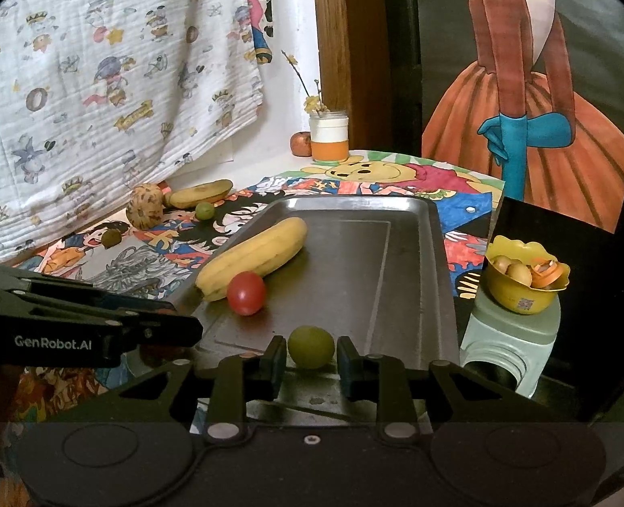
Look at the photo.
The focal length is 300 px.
The point at [540, 94] — depth?
Answer: 482 mm
which is deeper the point at [541, 139] or the point at [385, 248]
Answer: the point at [541, 139]
What's the z-distance of the point at [523, 464] from the camera?
Answer: 36 mm
depth of the point at [157, 279]
Answer: 254 mm
hey which is further back, the point at [252, 307] or the point at [161, 90]
Answer: the point at [161, 90]
Now find how far the point at [161, 90] is from the point at [385, 248].
Answer: 425 mm
